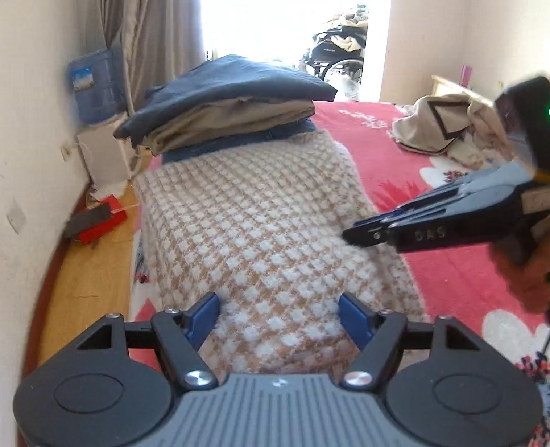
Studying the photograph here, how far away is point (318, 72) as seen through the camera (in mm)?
2077

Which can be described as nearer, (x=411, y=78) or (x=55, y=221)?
(x=55, y=221)

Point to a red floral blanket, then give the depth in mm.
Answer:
(440, 278), 272 mm

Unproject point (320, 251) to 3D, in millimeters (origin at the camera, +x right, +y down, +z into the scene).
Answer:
(29, 18, 169)

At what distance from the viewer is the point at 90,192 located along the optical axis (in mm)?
1226

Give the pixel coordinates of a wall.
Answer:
[27,133]

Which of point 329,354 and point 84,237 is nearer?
point 329,354

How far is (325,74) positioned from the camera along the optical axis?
2.048 metres

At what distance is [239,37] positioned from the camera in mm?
1910

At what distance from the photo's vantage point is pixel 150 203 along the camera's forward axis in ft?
0.775

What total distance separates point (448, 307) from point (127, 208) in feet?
4.253

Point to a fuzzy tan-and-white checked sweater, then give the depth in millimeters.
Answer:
(255,228), 184 millimeters

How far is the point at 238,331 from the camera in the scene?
126 mm

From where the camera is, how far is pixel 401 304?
0.631 ft

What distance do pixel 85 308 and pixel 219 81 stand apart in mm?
879

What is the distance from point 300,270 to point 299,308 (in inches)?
0.97

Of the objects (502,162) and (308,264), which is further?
(502,162)

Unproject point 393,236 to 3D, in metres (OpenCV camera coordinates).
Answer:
(0.070, 0.007, 0.149)

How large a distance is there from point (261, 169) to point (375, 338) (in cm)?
20.9

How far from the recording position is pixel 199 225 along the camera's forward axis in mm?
193
